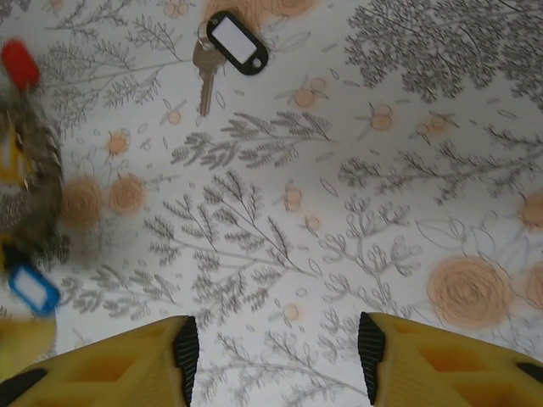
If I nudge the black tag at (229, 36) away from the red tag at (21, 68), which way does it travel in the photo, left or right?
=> Right.
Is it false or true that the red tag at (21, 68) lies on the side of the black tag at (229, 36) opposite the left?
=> False.
